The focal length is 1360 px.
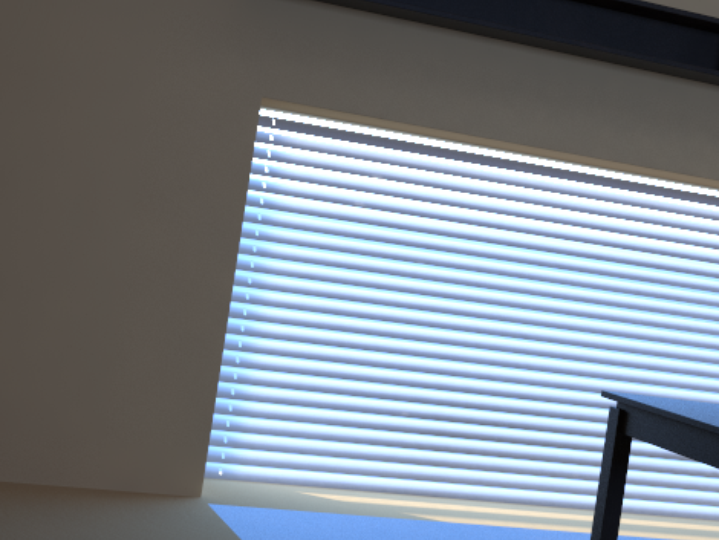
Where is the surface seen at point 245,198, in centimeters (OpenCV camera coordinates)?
(-39, -25, 469)

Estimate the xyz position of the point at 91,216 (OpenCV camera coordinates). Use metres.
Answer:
(-0.89, -0.18, 4.52)

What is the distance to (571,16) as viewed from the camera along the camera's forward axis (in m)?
5.01

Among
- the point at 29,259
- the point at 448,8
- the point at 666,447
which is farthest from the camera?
the point at 448,8

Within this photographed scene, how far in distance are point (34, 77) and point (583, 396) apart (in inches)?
101

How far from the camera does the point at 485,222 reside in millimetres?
5375

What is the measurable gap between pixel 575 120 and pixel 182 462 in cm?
192

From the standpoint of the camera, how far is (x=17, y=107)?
442cm

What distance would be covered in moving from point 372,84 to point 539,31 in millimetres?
678

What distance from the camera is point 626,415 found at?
4.21m

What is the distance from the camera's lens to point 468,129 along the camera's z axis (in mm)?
4945

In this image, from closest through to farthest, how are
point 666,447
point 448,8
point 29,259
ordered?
point 666,447 < point 29,259 < point 448,8

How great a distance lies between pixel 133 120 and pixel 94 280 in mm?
554

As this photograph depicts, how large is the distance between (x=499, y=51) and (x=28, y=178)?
1757mm

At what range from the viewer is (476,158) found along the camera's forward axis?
5.35 metres

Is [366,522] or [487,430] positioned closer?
[366,522]

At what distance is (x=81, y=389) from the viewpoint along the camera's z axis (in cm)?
455

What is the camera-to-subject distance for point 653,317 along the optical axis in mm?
5680

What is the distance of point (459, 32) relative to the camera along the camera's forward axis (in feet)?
16.1

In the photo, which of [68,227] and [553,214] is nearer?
[68,227]

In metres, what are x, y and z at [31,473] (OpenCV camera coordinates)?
(-1.08, 0.67, 4.52)

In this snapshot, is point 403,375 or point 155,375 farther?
point 403,375

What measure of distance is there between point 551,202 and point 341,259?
2.99ft
